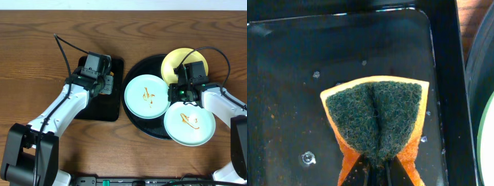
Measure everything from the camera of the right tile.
point (448, 23) depth (m)	0.139
depth at point (252, 138) (m)	0.162
point (491, 169) distance from lens (m)	0.158
point (455, 119) observed depth (m)	0.144
